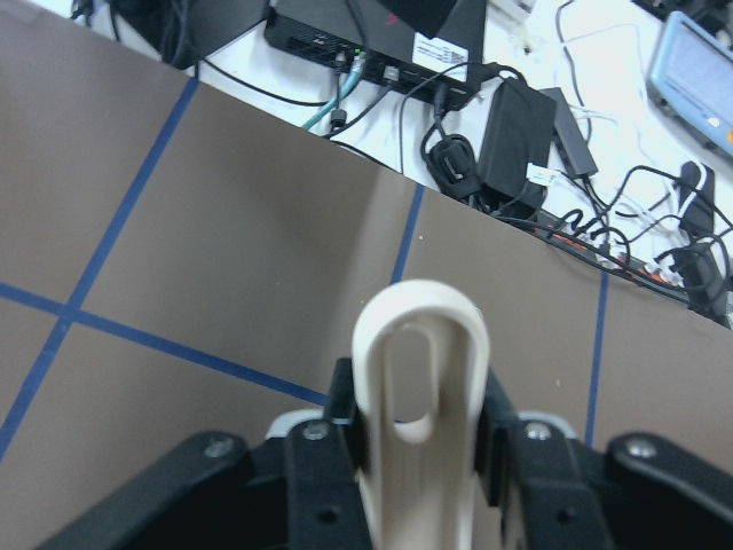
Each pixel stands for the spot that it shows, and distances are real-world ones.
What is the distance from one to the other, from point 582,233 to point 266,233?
0.478 meters

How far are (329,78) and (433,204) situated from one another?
0.818 ft

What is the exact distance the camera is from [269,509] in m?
0.108

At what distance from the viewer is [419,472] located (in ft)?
0.509

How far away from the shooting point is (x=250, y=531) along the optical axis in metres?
0.107

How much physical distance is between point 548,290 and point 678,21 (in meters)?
0.785

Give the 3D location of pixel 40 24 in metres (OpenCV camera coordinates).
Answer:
(-0.299, -0.225, 0.476)

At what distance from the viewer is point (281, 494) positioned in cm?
10.7

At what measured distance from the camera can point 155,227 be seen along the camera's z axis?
0.442 m

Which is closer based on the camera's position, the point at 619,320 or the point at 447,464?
the point at 447,464

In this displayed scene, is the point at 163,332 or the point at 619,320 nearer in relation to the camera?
the point at 163,332

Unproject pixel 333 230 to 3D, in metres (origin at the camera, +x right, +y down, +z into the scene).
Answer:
(-0.036, -0.041, 0.512)

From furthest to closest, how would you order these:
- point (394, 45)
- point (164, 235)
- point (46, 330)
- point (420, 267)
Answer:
point (394, 45) → point (420, 267) → point (164, 235) → point (46, 330)

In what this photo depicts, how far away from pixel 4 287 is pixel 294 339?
0.220 meters

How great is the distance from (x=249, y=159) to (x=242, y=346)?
7.14 inches

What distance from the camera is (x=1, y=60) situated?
1.480ft

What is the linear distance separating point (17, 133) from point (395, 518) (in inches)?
17.61

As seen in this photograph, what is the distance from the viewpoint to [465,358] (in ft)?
0.446

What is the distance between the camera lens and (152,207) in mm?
448

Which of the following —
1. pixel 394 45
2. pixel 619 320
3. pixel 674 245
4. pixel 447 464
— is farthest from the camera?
pixel 674 245

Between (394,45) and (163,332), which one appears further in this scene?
(394,45)

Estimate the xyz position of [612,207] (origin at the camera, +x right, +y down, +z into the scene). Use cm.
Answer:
(36.3, -9.9, 79.9)

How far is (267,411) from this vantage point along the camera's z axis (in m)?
0.424
